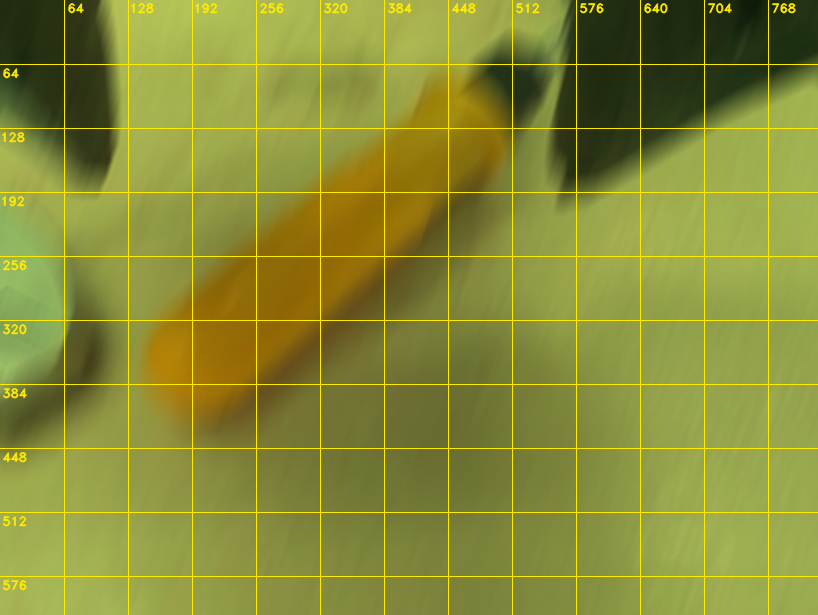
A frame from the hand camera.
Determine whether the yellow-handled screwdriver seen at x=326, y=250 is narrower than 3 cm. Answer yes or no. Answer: Yes.
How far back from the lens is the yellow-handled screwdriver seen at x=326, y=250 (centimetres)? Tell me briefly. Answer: 15.7 cm.
